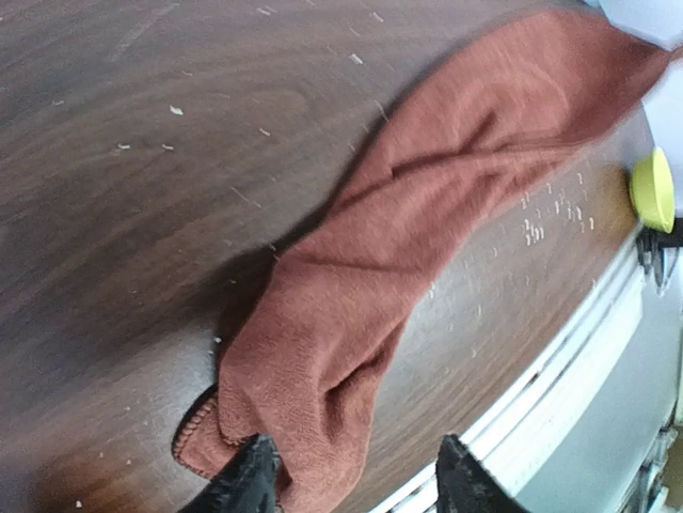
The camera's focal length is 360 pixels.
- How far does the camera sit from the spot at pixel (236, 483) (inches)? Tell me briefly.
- The depth of the spot at pixel (236, 483) is 2.6 in.
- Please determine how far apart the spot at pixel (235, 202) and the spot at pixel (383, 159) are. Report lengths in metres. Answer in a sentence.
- The 3D distance between the spot at pixel (235, 202) and the spot at pixel (383, 159) comes to 0.091 m.
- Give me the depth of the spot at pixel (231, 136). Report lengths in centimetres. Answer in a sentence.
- Relative to the camera, the spot at pixel (231, 136) sits at a depth of 18.2 cm.
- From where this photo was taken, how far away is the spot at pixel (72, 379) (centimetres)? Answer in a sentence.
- The spot at pixel (72, 379) lies at roughly 14.4 cm from the camera.
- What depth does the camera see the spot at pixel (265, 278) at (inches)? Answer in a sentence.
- From where the picture was taken, the spot at pixel (265, 278) is about 7.5 in away.
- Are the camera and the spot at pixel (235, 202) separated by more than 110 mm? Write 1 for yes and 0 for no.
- 1
